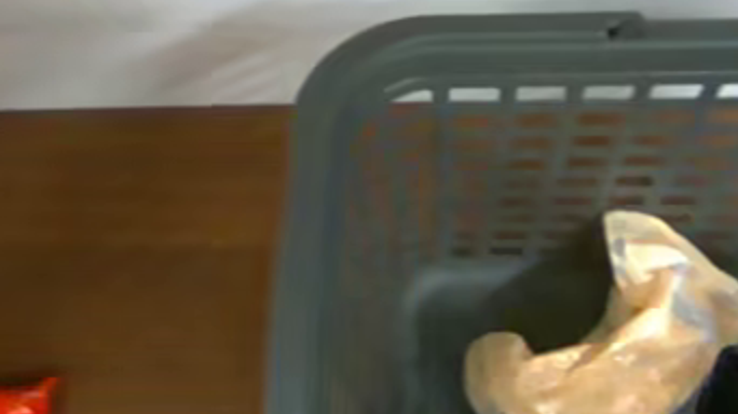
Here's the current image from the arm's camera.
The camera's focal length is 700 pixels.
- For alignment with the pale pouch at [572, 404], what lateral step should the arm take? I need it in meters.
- Best guess: 0.141 meters to the right.
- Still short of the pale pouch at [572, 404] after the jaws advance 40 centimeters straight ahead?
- no
